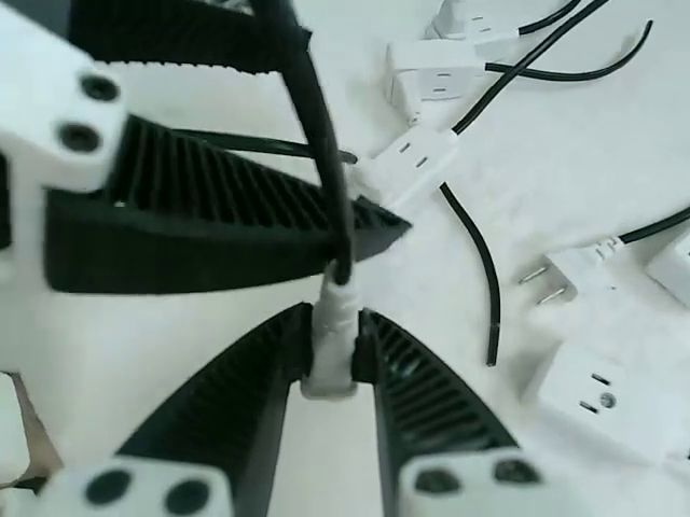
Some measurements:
hey which is further back, point (575, 377) or point (389, 83)
Answer in a sentence. Answer: Between point (575, 377) and point (389, 83), the object deeper in the scene is point (389, 83).
What's the camera depth reading for point (625, 312)? Answer in a sentence. Answer: The camera is separated from point (625, 312) by 0.220 metres.
Looking at this photo, what's the depth of point (97, 357)? Answer in a sentence. Answer: Along the camera's viewing axis, point (97, 357) is 0.216 metres out.
Am I right that point (291, 352) is closer to the camera than point (90, 252), or not? Write 1 for yes and 0 for no. Answer: 0
Point (46, 250) — depth? Answer in a sentence. Answer: Judging by eye, point (46, 250) is 0.074 metres from the camera.
